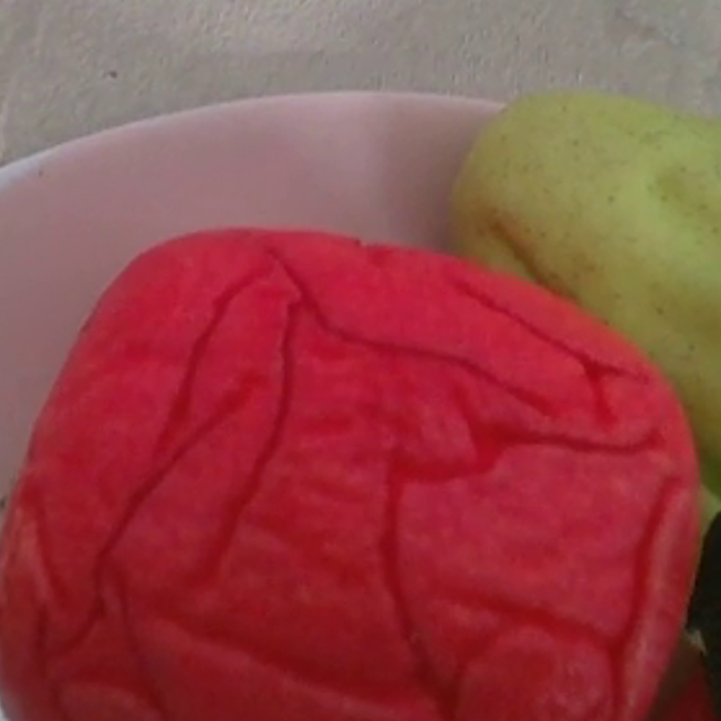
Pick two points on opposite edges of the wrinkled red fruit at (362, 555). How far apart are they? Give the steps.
Actual size ≈ 5.3 cm
Edges: (32, 446), (667, 657)
Apparent size = √((667 − 32)² + (657 − 446)²) = 669 px
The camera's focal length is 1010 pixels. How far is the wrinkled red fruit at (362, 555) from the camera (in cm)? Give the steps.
Distance = focal length × actual size ÷ apparent size = 1010 × 5.3 ÷ 669 = 8.0 cm
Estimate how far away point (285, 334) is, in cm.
8.0
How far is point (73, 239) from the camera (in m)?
0.123
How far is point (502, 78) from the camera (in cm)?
14.8
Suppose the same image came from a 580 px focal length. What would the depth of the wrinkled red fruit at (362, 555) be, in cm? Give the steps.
Distance = focal length × actual size ÷ apparent size = 580 × 5.3 ÷ 669 = 4.6 cm
